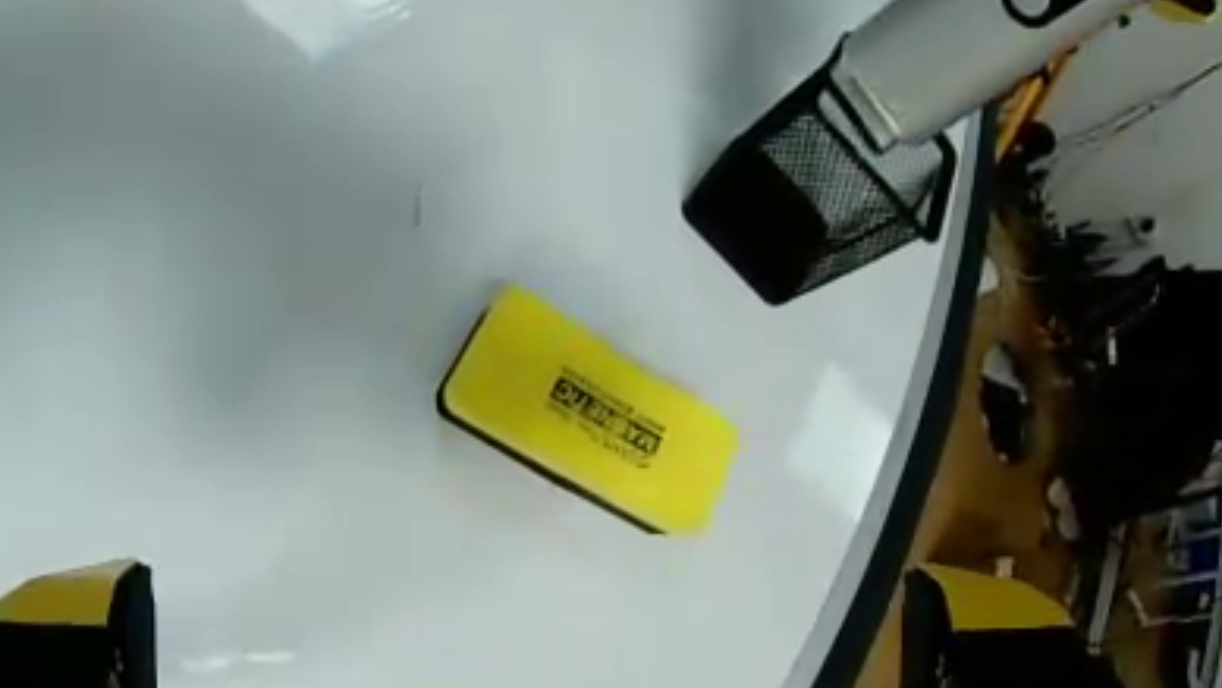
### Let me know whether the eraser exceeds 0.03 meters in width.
Yep.

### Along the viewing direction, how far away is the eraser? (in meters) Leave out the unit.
0.224

